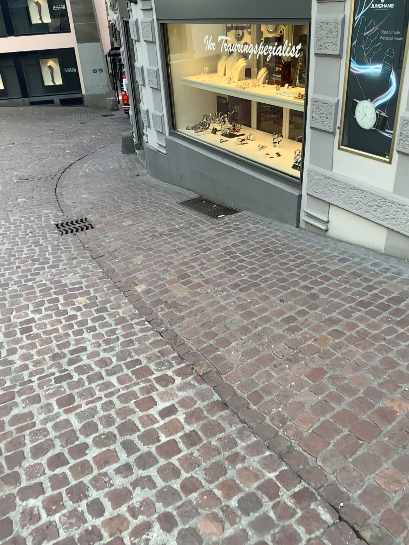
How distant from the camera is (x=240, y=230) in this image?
4.33 m

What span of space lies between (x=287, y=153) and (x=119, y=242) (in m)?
1.99

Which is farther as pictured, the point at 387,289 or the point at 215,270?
the point at 215,270

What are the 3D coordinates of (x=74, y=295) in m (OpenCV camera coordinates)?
(-0.98, 0.22, 3.46)

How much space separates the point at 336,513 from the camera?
1660mm

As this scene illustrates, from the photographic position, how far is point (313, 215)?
3.97 meters

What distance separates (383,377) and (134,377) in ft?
4.21

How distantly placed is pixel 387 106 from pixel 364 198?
0.68 metres

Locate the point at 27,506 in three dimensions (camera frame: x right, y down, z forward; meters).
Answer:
(-0.68, 0.93, 1.76)

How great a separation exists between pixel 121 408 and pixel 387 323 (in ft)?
5.06

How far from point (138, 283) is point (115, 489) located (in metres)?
1.93

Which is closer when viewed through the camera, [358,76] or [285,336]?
[285,336]

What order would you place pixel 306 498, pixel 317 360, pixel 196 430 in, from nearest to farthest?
pixel 306 498, pixel 196 430, pixel 317 360

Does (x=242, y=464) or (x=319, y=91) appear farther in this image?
(x=319, y=91)

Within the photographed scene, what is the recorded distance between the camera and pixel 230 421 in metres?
2.13

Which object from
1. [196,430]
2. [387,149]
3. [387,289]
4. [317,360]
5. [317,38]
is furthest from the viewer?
[317,38]

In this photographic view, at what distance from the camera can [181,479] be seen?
184 cm

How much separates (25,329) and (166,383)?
1.17 meters

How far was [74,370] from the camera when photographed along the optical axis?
2566mm

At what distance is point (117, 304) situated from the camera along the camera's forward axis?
3.29m

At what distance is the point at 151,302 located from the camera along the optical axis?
3273 mm

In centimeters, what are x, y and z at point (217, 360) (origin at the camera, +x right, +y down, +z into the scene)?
(8, 53, 258)

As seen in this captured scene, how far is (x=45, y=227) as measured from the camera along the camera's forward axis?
16.3 feet
